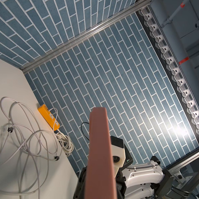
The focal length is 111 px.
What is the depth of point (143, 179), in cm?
38.3
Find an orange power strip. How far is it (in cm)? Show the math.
Pixel: (48, 117)
Edge pixels: (40, 106), (57, 129)
Span in the image = √((57 - 40)² + (129 - 106)²) = 29 px
True span ≈ 15.3 cm
Depth = focal length · true span / span in the image = 111 · 15.3 / 29 = 58.6 cm
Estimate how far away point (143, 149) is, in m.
0.735
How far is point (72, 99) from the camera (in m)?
0.702
